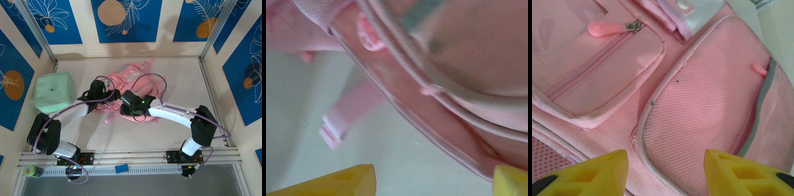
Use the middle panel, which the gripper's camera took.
Q1. Does the end effector need a leftward or rightward shift to align with the loose pink strap at pixel (x=351, y=112)?
A1. Left.

Q2. Would the gripper still be short of the loose pink strap at pixel (x=351, y=112) after advancing 0.07 m in the direction it points?
A2. Yep.

